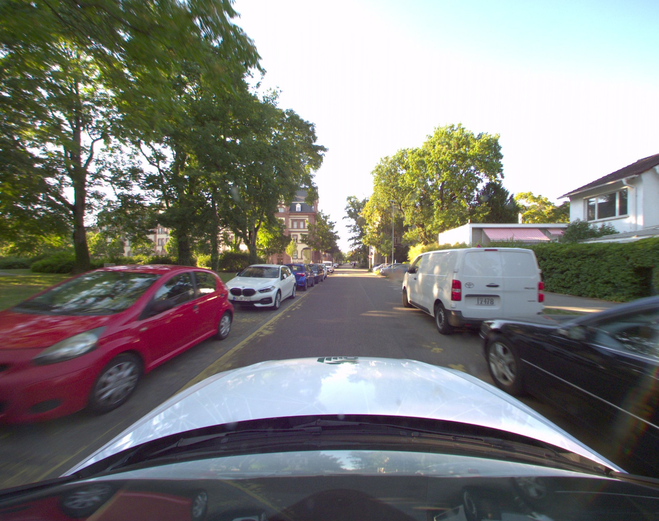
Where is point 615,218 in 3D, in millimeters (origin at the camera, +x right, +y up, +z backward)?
(15741, 2290, -13529)

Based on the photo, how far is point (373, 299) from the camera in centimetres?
1050

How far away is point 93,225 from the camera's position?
26.0 metres

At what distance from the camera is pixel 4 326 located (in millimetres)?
2537

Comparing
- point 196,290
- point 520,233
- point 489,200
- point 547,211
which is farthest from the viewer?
point 547,211

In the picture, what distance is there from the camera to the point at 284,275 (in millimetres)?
9181

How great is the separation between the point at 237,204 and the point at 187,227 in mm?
3183

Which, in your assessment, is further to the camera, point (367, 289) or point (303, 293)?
point (367, 289)

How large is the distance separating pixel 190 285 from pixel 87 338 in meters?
1.60

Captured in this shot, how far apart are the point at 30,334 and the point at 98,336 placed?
0.55 metres

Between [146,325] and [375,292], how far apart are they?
1110 cm

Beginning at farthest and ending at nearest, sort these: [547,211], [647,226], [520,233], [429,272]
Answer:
[547,211], [520,233], [647,226], [429,272]

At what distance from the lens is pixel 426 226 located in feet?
155

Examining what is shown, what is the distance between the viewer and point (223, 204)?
1439 centimetres

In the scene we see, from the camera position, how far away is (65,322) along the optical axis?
263 centimetres

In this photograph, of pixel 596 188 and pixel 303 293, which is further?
pixel 596 188

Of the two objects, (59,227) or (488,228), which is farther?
(488,228)

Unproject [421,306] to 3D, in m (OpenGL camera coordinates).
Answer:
(2.48, -1.21, -6.71)

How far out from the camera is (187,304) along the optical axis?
3.86 meters

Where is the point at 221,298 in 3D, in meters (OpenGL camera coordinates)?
(-2.07, -0.71, -4.87)

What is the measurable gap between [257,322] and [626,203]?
62.8 feet

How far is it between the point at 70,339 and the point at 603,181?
72.7 ft

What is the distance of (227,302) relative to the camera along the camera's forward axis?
5129 mm
